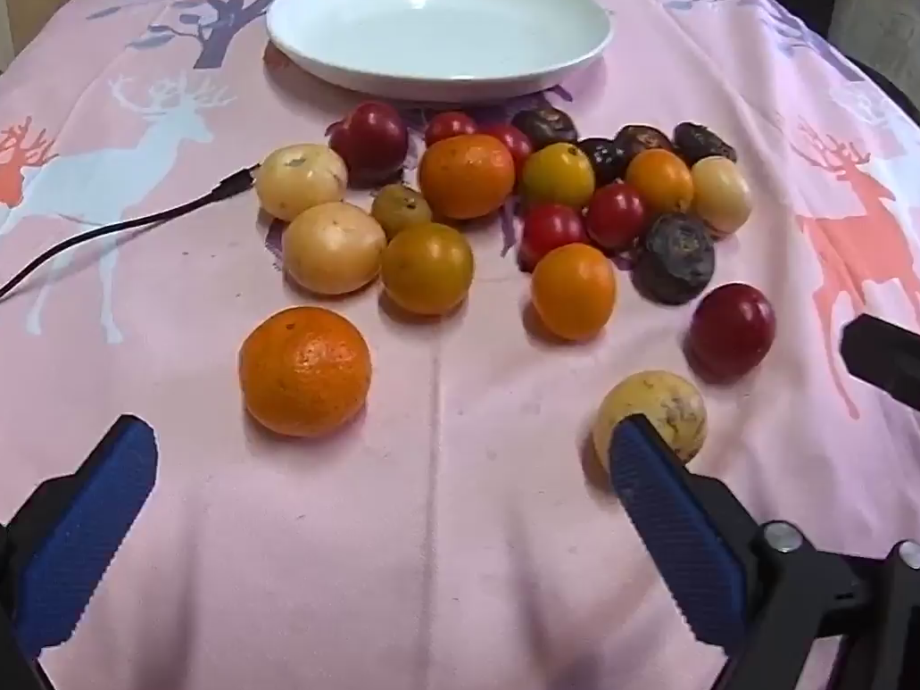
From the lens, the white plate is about 40.4cm away.
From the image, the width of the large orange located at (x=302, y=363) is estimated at 4.4cm.
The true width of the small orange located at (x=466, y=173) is 4.5cm.
